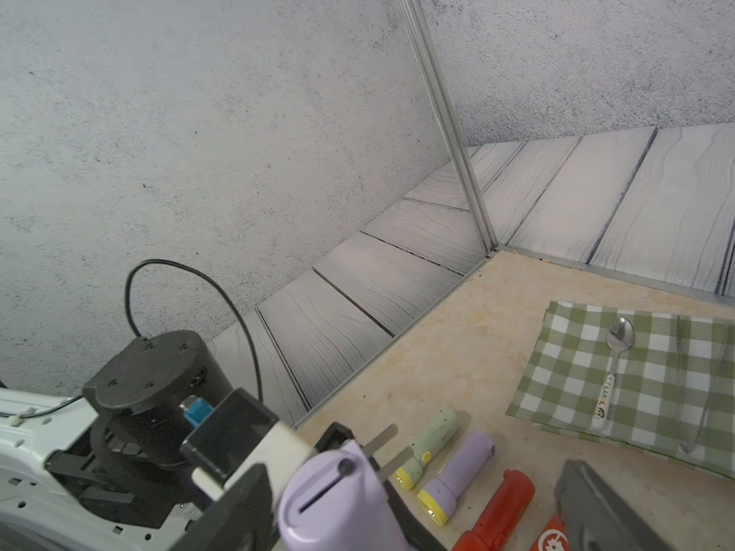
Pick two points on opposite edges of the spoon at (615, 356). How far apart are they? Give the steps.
Physical span ≈ 15.6 cm
Edges: (602, 424), (624, 318)
Span in pixels = √((624 - 602)² + (424 - 318)²) = 108 px
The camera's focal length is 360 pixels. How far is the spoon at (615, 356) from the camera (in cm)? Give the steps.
Depth = focal length × physical span / span in pixels = 360 × 15.6 / 108 = 52.0 cm
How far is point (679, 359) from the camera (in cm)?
48.5
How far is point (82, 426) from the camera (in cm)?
25.8
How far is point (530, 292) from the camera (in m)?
0.73
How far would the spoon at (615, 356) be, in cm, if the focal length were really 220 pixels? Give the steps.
Depth = focal length × physical span / span in pixels = 220 × 15.6 / 108 = 31.8 cm
